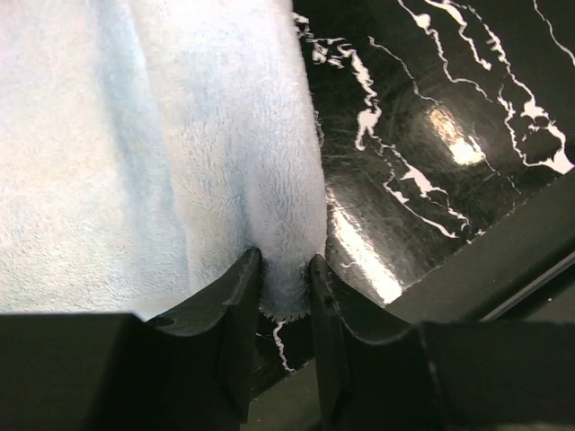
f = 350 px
the spot at <163, 142> distance to camera (centimeters): 16
3D dist the spot at <349, 245> to the spot at <191, 26> (centimeters): 12
the spot at <108, 107> depth estimate (centimeters): 16
viewer distance to the spot at <244, 92> (centimeters): 15
depth of the spot at <349, 245> (centimeters): 17
depth at the spot at <191, 26> (centimeters): 15
